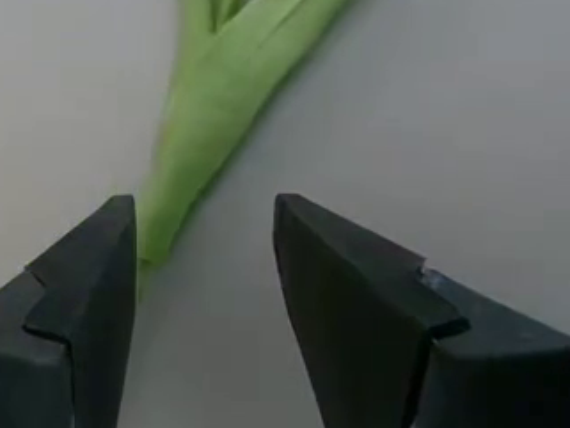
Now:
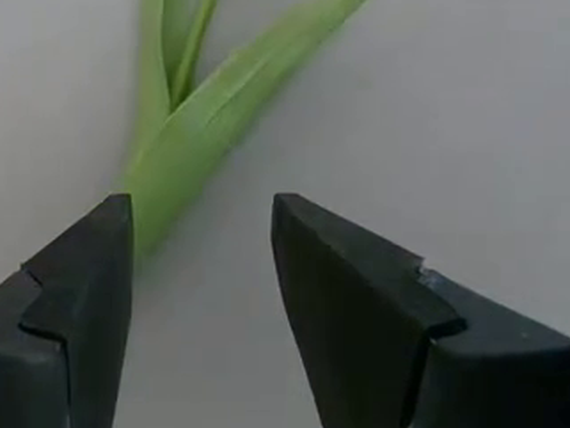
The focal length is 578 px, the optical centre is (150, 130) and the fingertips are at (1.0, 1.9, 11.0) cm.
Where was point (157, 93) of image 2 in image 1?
[199, 14]
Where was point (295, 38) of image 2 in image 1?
out of view
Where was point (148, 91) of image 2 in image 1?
[190, 14]
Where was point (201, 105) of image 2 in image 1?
[251, 25]
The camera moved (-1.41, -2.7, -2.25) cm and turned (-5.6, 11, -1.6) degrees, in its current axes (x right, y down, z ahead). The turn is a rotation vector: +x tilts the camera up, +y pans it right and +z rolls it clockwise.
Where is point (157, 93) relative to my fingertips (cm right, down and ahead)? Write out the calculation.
In image 1: (199, 14)
Lens distortion: small
Without the rotation = (199, 14) rotated by (5.6, -11, 1.6) degrees = (92, -47)
Disparity in y = -47 - 93 = -140 px
Pixels from centre = -47 - 130 = -177 px
Depth = (focal length * move down - pixels from centre * move ahead) / disparity = (578 * (-2.7) - (-177) * (-2.25)) / (-140) = (-1560.6 - 398.25) / (-140) = -1958.85 / (-140) = 14.0 cm
Right of the camera = (x - centre x) * depth / focal length = (157 - 150) * 14.0 / 578 = 0.2 cm
Down from the camera = (y - centre y) * depth / focal length = (93 - 130) * 14.0 / 578 = -0.9 cm
From the fingertips = (right, down, depth) - fingertips = (0.2, -0.9, 14.0) - (1.0, 1.9, 11.0) = (-0.8, -2.8, 3.0) cm
Is that point where the fingertips would close? no
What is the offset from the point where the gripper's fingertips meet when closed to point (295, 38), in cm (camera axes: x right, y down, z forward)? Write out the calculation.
In image 1: out of view, so can't triangulate
Estimated depth ~ 13.9 cm
Right of the camera = (x - centre x) * depth / focal length = (295 - 150) * 13.9 / 578 = 3.5 cm
Down from the camera = (y - centre y) * depth / focal length = (38 - 130) * 13.9 / 578 = -2.2 cm
From the fingertips = (right, down, depth) - fingertips = (3.5, -2.2, 13.9) - (1.0, 1.9, 11.0) = (2.5, -4.1, 2.9) cm
Is that point where the fingertips would close? no
